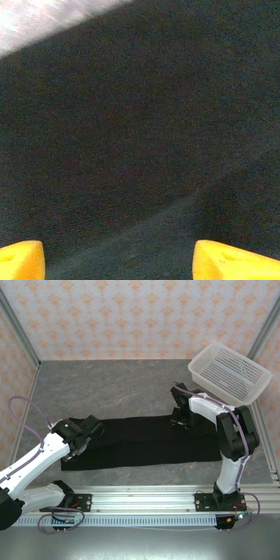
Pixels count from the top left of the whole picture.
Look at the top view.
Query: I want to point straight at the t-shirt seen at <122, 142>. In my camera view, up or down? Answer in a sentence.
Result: Camera frame says up.
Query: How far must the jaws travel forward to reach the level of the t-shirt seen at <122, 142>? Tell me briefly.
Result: 1.8 centimetres.
